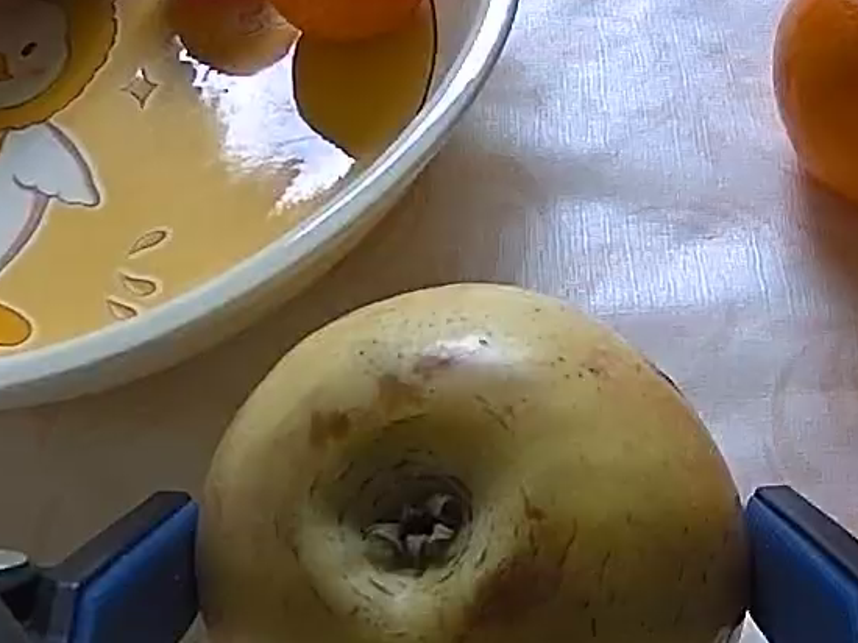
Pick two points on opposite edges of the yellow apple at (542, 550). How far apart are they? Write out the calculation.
True size ~ 5.9 cm
Endpoints: (201, 572), (743, 538)
Apparent size = sqrt((743 - 201)**2 + (572 - 538)**2) = 543 px
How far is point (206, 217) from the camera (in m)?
0.212
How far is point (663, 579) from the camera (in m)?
0.113
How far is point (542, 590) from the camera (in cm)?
10.9
